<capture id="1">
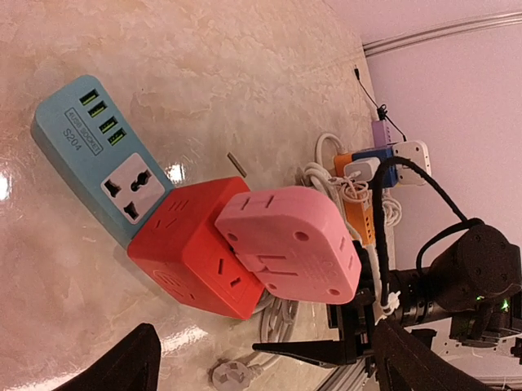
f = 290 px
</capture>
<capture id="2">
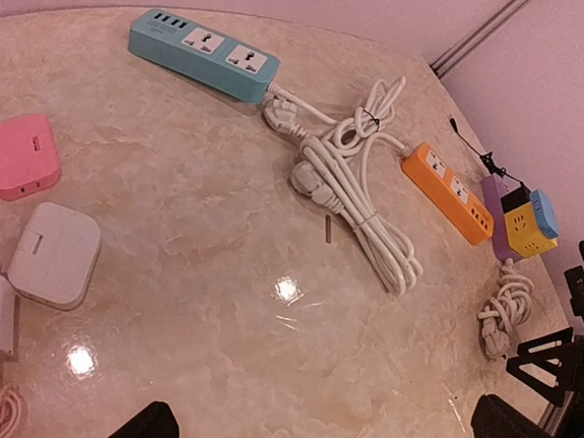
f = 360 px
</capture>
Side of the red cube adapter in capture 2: left.
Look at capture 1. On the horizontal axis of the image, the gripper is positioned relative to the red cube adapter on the right.
